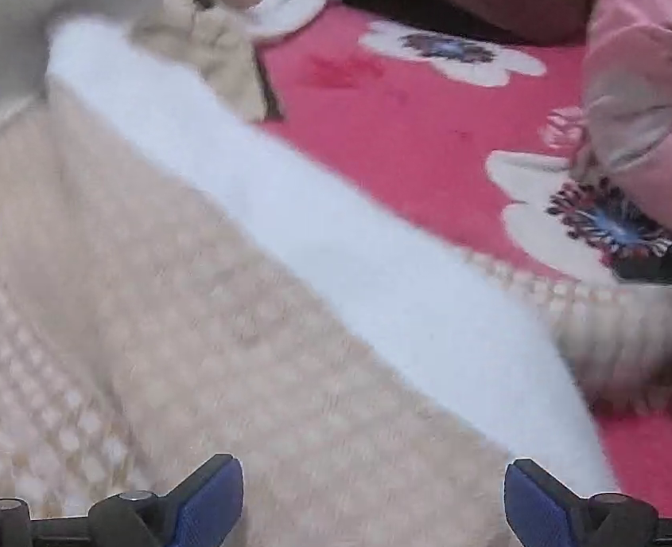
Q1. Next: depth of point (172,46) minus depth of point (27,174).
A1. 11.2 cm farther.

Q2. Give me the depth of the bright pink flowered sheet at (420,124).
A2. Depth: 50.2 cm.

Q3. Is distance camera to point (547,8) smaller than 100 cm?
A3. Yes.

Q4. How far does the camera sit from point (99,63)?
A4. Around 31.4 cm.

